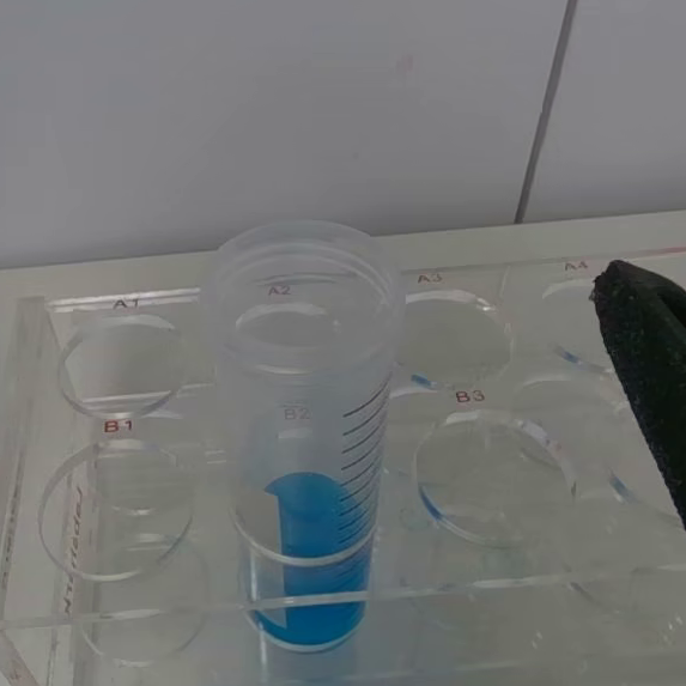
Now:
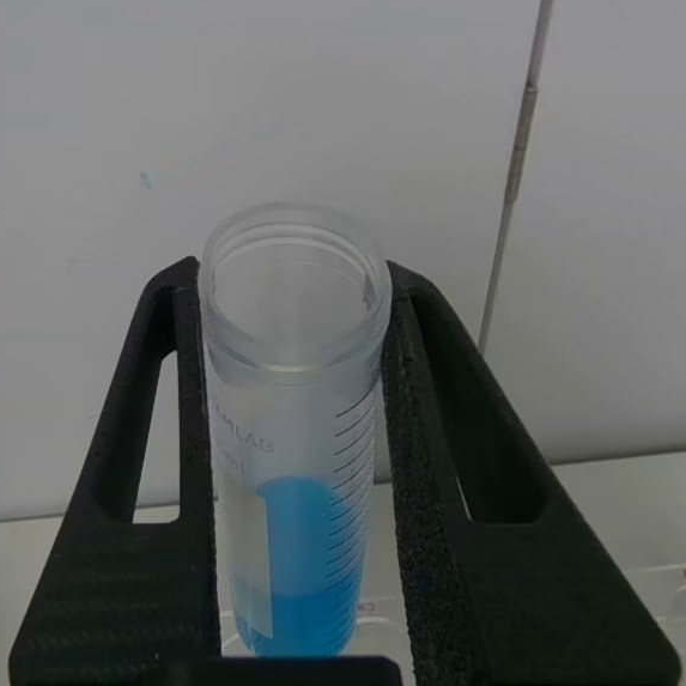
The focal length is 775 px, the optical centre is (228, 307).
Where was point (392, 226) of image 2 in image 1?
out of view
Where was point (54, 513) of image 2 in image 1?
[19, 268]
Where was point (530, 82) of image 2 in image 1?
out of view
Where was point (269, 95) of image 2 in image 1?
out of view
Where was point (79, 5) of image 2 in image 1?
out of view
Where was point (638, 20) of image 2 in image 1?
out of view
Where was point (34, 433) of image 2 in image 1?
out of view
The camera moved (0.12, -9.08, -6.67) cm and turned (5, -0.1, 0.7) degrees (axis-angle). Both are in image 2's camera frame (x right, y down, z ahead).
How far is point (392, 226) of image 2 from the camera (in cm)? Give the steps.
Same point in image 1: out of view, so can't triangulate
Estimated depth ≈ 28.7 cm
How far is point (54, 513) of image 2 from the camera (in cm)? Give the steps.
Same point in image 1: (19, 268)
Lens distortion: small
With the camera's turn undone = (19, 268) rotated by (-5, 0.1, -0.7) degrees = (20, 338)
Shift in y = 338 − 513 = -175 px
Pixels from centre = 338 − 307 = 31 px
Depth = (focal length × move down − pixels from centre × move ahead) / shift = (775 × (-9.08) − 31 × (-6.67)) / (-175) = (-7037 − (-206.77)) / (-175) = -6830.23 / (-175) = 39.0 cm
